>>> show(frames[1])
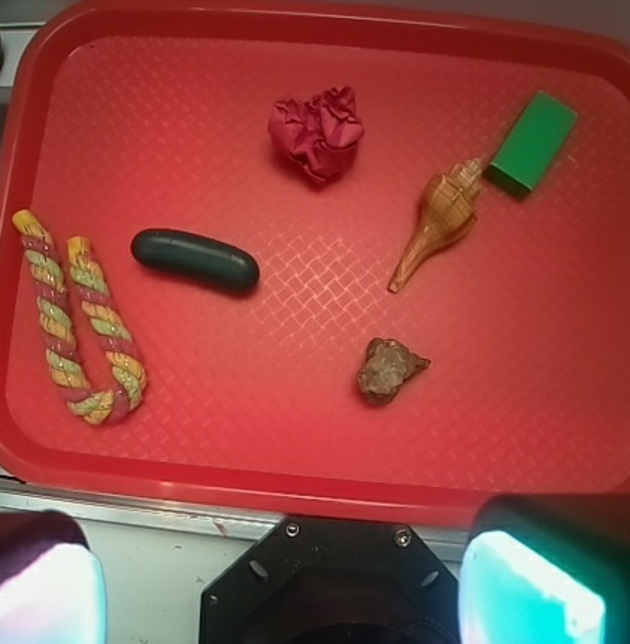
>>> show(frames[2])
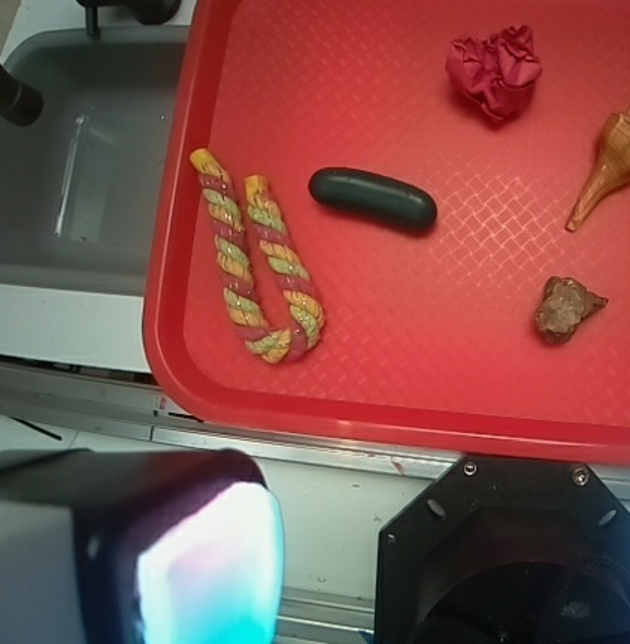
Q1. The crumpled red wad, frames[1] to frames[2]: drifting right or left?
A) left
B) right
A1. B

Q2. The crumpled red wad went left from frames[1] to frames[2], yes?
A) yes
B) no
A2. B

